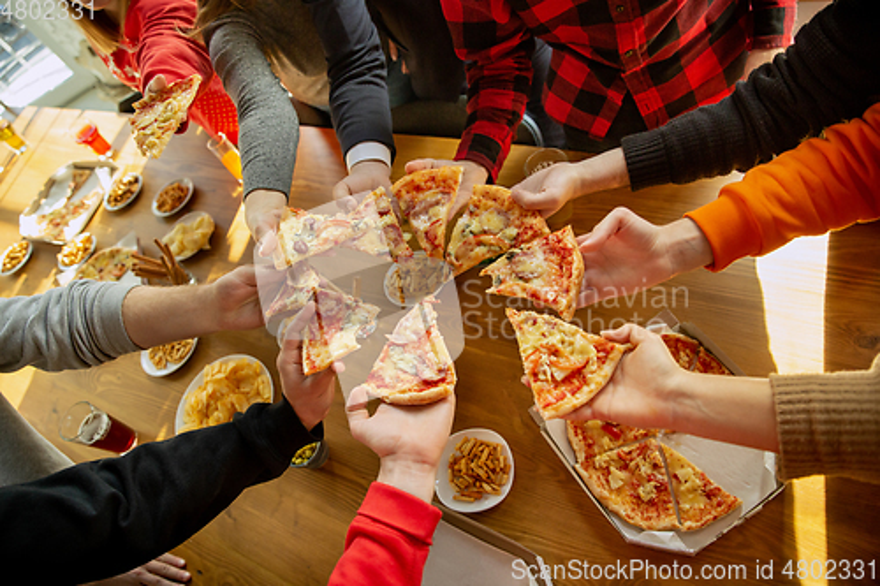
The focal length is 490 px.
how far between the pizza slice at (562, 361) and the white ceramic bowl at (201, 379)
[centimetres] The white ceramic bowl at (201, 379) lies at a distance from the pizza slice at (562, 361) of about 53.4 centimetres.
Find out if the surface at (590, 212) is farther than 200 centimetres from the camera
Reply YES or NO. NO
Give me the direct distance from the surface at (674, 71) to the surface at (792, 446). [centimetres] The 3D distance between the surface at (674, 71) and the surface at (792, 446) comes to 54.0 centimetres.
